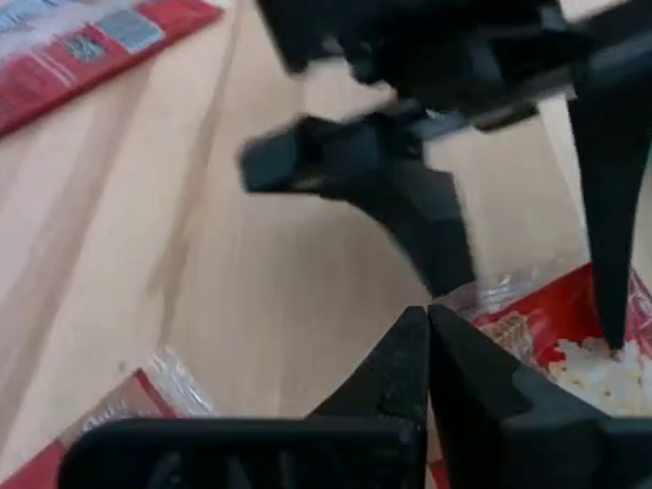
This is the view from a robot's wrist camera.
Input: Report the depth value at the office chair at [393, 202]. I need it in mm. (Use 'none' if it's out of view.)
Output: none
Input: depth from camera for the spot at pixel [642, 12]
I need it in mm.
Output: 111 mm.
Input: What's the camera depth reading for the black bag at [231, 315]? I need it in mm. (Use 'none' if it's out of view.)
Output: none
Input: Can you see whether the spot at pixel [183, 400] or the spot at pixel [6, 65] is farther from the camera?
Output: The spot at pixel [6, 65].
